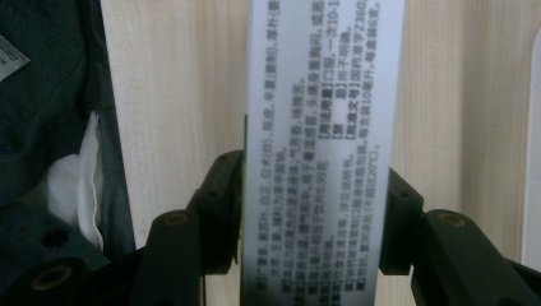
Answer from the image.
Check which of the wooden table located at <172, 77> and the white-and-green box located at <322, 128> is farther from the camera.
My answer is the wooden table.
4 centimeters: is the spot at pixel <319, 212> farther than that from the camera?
yes
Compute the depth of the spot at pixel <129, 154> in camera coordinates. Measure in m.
Close to 0.140 meters.
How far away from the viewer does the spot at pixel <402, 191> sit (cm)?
It's roughly 7.6 centimeters from the lens.
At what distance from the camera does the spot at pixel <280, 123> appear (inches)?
Roughly 2.4 inches from the viewpoint.
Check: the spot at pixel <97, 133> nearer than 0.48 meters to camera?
yes
